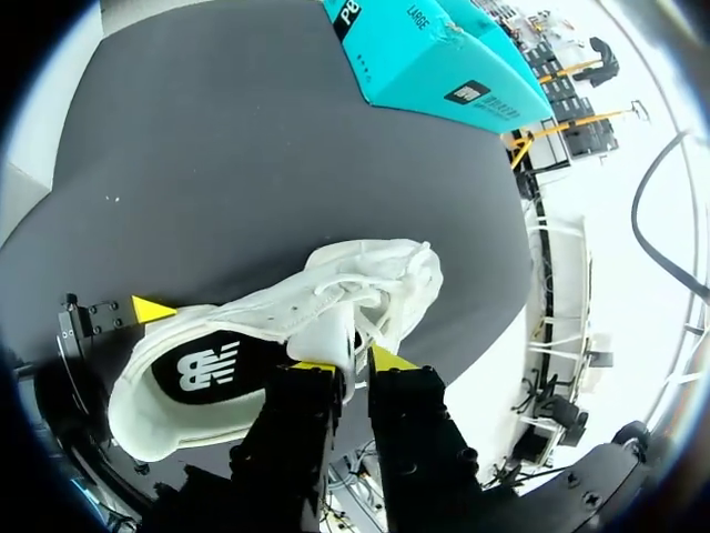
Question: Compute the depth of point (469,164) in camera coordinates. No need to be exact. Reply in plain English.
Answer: The distance between the camera and point (469,164) comes out to 0.34 meters.

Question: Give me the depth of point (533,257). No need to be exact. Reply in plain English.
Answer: Along the camera's viewing axis, point (533,257) is 2.10 meters out.

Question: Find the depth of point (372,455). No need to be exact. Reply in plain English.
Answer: In camera coordinates, point (372,455) has a depth of 0.70 meters.

